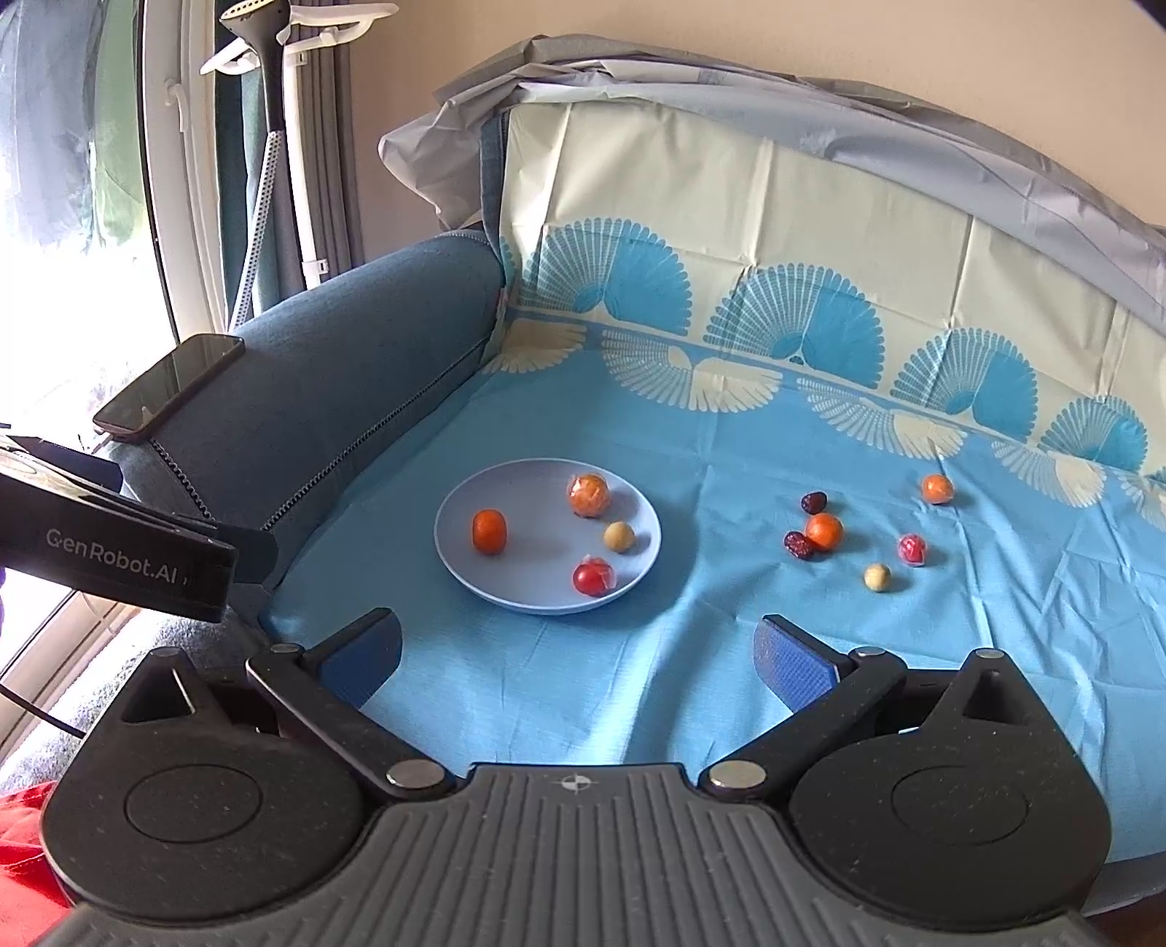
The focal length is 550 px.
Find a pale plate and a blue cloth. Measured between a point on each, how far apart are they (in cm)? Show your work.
Pale plate: at (466, 561), depth ≈ 43.5 cm
Blue cloth: at (729, 655), depth ≈ 37.9 cm
Gap in the image plane ≈ 21.2 cm
Depth gap = 43.5 − 37.9 = 5.6 cm
Straight-line distance = √(gap in the image plane² + depth gap²) = √(21.2² + 5.6²) = 21.9 cm
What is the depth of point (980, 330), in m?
0.604
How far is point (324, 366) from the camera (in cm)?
47.2
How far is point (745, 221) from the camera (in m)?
0.658
